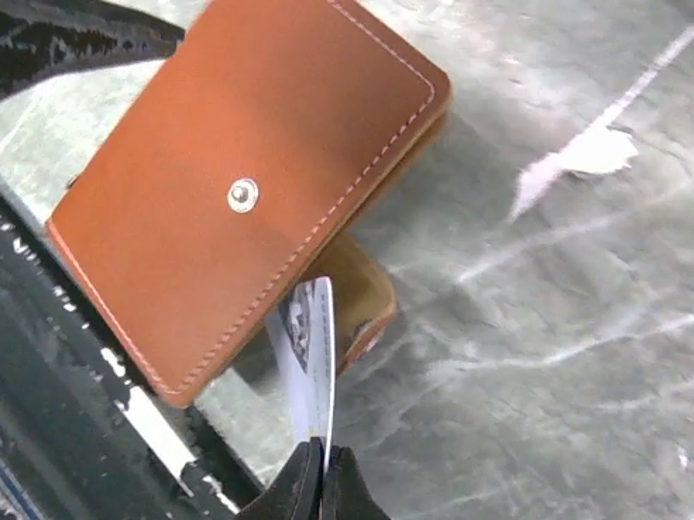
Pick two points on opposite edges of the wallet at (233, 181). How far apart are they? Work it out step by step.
Actual span ≈ 8.9 cm
Endpoints: (133, 104), (395, 305)
Span in pixels = √((395 - 133)² + (305 - 104)²) = 330 px
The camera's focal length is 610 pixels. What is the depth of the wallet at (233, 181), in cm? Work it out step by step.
Depth = focal length × actual span / span in pixels = 610 × 8.9 / 330 = 16.5 cm
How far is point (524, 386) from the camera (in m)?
0.157
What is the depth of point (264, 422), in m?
0.181
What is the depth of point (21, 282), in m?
0.204
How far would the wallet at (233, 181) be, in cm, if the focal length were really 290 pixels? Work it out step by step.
Depth = focal length × actual span / span in pixels = 290 × 8.9 / 330 = 7.8 cm
